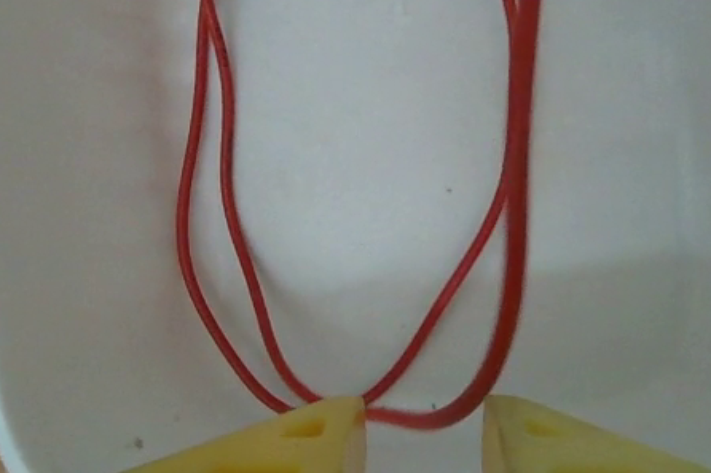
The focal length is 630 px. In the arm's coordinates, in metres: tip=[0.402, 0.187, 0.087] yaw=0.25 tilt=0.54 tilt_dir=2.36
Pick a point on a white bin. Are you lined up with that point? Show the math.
White bin: pixel (659, 223)
Going straight down, the gripper lands at: (504, 335)
Error right in the picture ≈ 0.036 m
Error up in the picture ≈ 0.029 m
Picture right, in the arm's axes = (cos(yaw), sin(yaw)) = (cos(0.25), sin(0.25)) = (0.969, 0.247)
Picture up, in the arm's axes = (-sin(yaw), cos(yaw)) = (-0.247, 0.969)
Move = error right × picture right + error up × picture up = 0.036 × (0.969, 0.247) + 0.029 × (-0.247, 0.969) = (0.028, 0.037) m
New position = tip + move = (0.402, 0.187) + (0.028, 0.037) = (0.430, 0.224) m
Length of the move = √(0.028² + 0.037²) = 0.046 m
Lined up (within 0.02 m)? 0.046 ≥ 0.02, so no
